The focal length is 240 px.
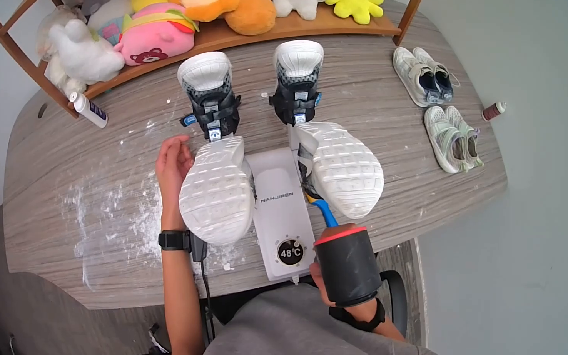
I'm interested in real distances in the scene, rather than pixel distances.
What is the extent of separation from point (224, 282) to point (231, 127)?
293mm

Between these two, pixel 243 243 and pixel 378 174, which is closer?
pixel 378 174

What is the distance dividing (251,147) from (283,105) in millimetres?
169

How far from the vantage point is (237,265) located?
42.7 centimetres

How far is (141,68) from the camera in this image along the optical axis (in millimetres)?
450

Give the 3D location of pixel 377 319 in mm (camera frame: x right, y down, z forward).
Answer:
(160, 236, 323)

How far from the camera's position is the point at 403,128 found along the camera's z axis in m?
0.526

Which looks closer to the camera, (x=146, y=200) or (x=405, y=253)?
(x=146, y=200)

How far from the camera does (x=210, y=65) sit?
24.9cm

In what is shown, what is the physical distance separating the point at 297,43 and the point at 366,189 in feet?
0.647

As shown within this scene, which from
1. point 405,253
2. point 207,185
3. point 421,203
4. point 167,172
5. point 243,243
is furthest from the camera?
point 405,253

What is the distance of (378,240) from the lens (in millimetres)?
457

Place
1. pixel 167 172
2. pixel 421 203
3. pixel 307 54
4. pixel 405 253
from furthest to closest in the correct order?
pixel 405 253 > pixel 421 203 > pixel 167 172 > pixel 307 54

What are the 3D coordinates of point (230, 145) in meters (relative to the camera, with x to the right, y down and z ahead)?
(-0.068, -0.041, 0.296)

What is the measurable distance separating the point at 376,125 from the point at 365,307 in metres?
0.394

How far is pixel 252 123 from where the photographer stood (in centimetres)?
49.5

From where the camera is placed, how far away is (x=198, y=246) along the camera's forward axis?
393 mm

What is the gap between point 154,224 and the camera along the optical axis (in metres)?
0.432

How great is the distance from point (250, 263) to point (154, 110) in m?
0.416

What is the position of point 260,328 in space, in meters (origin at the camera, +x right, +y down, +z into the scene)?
(-0.041, 0.265, 0.355)

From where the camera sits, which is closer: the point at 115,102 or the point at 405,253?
the point at 115,102

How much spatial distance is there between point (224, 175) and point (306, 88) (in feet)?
0.583

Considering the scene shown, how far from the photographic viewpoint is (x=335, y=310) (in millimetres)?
383
